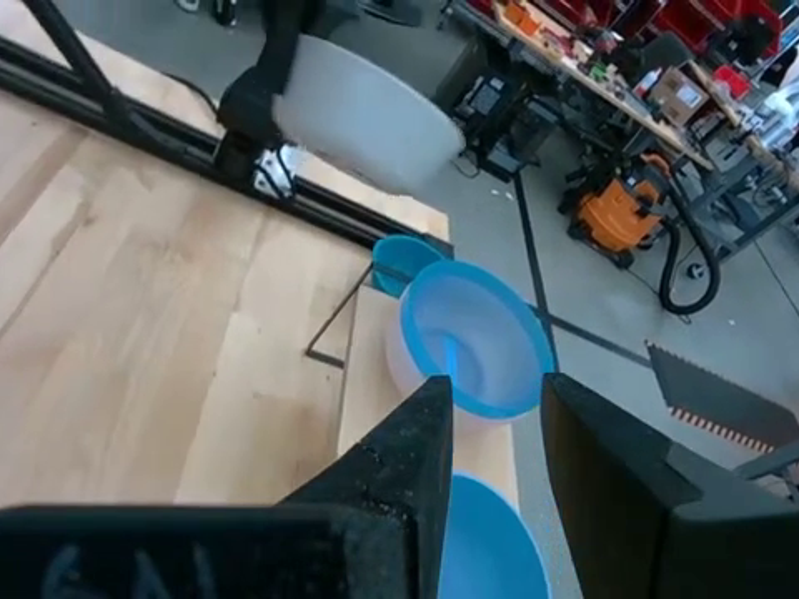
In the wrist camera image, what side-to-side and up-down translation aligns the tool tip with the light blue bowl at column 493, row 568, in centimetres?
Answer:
2.9 cm right; 27.8 cm down
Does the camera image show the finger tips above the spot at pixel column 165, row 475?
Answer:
yes
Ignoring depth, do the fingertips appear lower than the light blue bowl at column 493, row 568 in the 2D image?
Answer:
no
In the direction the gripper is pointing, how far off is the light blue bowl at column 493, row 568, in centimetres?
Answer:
about 21.7 cm
